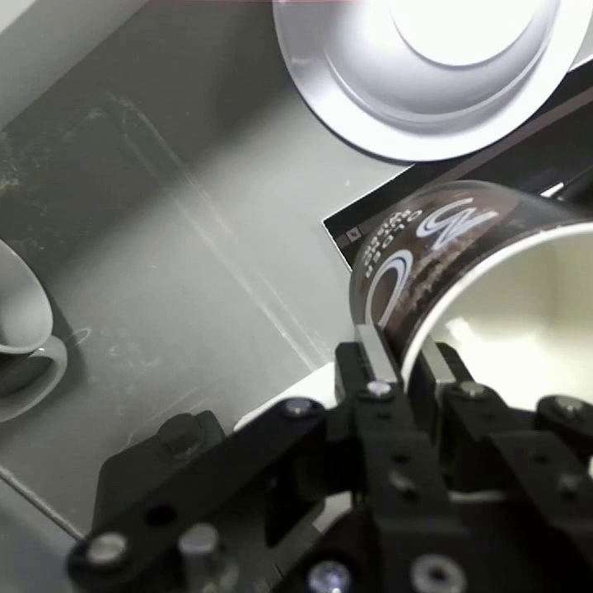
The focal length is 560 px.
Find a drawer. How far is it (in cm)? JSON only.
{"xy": [192, 271], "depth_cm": 33.9}
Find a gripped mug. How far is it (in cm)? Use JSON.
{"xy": [574, 322], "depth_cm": 21.4}
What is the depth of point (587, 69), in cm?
30.5
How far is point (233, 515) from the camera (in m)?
0.095
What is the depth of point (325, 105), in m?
0.304
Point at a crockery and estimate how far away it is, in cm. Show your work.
Pixel: (422, 99)
Edges: (293, 81), (560, 81)
Size in the image = 560 − 293 = 267 px
Real size ≈ 14.4 cm
Distance from the camera = focal length × real size ÷ size in the image = 560 × 14.4 ÷ 267 = 30.2 cm
